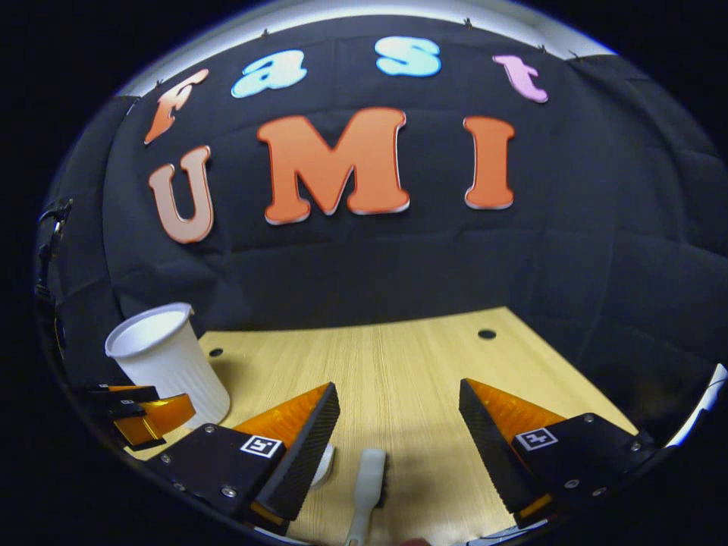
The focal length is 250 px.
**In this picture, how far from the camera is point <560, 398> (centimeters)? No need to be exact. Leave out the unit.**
28

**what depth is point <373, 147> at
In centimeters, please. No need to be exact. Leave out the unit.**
45

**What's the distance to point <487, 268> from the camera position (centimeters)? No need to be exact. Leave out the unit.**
58

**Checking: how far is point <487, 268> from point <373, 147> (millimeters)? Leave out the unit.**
441

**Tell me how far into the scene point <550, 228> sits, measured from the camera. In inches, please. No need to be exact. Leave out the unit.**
20

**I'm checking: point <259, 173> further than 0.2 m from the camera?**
Yes

